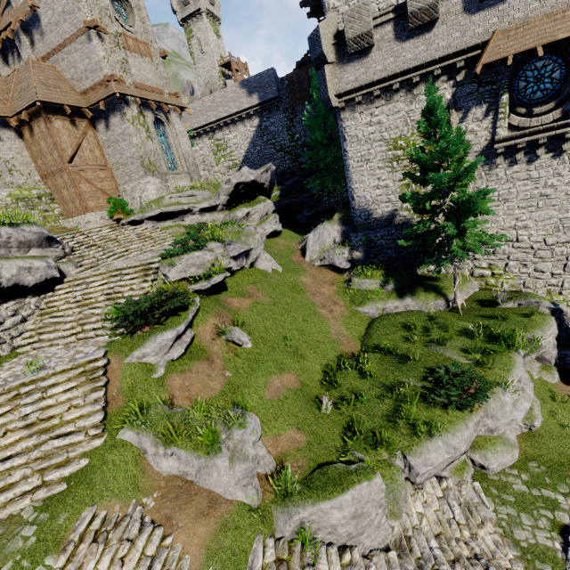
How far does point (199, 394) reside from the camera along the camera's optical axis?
943cm

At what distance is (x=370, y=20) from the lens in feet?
47.0

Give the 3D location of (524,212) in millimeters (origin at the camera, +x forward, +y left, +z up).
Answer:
(15812, -13268, 4027)

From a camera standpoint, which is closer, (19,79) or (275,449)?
(275,449)

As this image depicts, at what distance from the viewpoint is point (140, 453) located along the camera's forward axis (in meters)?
7.30

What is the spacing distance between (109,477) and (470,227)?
49.0ft

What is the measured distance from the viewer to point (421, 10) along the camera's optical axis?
1357cm

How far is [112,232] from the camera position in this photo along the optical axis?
1759 centimetres

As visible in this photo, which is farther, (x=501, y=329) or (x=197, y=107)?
(x=197, y=107)

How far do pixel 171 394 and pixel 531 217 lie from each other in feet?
65.1

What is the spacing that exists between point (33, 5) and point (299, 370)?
88.6ft

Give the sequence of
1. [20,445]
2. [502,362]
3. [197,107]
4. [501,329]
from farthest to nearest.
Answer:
1. [197,107]
2. [501,329]
3. [502,362]
4. [20,445]

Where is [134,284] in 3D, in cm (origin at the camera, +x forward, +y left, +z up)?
(1182, 626, 2)

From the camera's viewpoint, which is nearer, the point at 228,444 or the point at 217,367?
the point at 228,444

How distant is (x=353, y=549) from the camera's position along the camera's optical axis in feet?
24.2

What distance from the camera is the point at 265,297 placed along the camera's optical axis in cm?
1500

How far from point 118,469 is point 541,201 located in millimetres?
21700

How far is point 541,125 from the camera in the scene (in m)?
14.6

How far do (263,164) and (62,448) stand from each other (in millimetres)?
32031

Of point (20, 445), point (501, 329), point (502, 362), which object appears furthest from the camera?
point (501, 329)

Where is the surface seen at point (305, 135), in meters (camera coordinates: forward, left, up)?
(30.59, -2.15, 16.01)

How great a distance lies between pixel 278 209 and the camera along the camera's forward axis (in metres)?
30.8

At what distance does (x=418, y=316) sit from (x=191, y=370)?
11.6 metres
